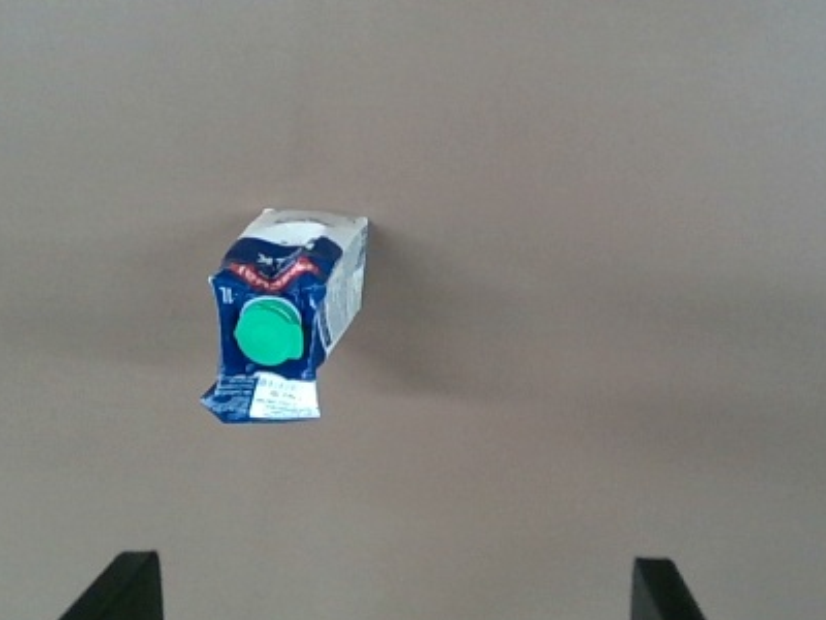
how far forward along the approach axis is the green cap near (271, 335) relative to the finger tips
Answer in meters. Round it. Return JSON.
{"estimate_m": 0.23}
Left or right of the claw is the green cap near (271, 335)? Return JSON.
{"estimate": "left"}
